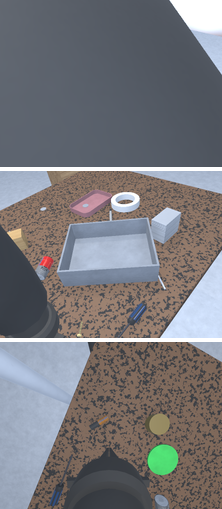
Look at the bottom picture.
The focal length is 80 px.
**sideways and vertical correction to aim the gripper at the coaster? I need it in centimetres. Answer in JSON. Use signs: + is left and up.**
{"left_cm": -15, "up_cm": -4}

**Quick sanity check: is the cylinder closer than 20 cm to the end effector tips? Answer in JSON.**
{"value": true}

**Is the arm lined up on the battery @ (99, 422), give or take 3 cm? Answer in JSON.**
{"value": false}

**How far must the end effector move forward until its tips are level with the battery @ (99, 422)? I need it in centimetres. Answer in JSON.**
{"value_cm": 2}

